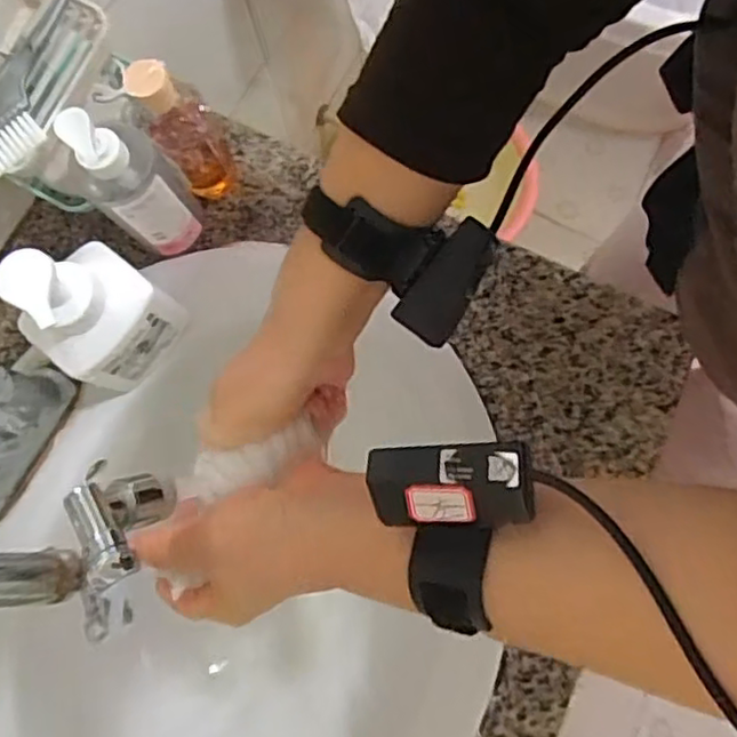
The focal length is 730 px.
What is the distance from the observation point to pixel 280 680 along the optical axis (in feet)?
2.192

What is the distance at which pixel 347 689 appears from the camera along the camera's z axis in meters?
0.640

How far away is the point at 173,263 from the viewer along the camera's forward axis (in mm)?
617

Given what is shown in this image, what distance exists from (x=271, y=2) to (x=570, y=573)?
926mm

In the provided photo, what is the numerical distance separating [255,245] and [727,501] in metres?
0.424

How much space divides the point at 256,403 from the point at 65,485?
10.92 inches

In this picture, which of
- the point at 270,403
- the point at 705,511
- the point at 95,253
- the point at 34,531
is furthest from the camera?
the point at 34,531

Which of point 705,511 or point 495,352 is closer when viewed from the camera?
point 705,511

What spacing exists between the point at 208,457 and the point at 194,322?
0.214m

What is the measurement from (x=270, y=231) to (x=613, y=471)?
342 mm

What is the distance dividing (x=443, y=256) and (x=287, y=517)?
15.4 cm

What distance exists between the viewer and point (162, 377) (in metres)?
0.599

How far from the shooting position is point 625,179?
1423mm

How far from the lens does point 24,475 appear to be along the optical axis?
0.595m

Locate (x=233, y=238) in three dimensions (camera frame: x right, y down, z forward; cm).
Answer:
(-12.2, -12.0, 63.5)

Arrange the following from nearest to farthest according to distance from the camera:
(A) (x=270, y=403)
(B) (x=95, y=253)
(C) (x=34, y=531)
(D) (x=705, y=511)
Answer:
1. (D) (x=705, y=511)
2. (A) (x=270, y=403)
3. (B) (x=95, y=253)
4. (C) (x=34, y=531)

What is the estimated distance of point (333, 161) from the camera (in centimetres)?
36.8

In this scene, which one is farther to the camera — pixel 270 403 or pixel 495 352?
pixel 495 352

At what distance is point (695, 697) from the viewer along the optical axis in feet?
1.036

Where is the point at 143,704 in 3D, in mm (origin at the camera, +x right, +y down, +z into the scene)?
(-184, 261, 650)

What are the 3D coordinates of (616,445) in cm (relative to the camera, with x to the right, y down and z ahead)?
(19.4, 5.4, 59.8)

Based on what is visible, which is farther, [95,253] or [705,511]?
[95,253]

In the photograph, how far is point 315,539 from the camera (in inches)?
14.90
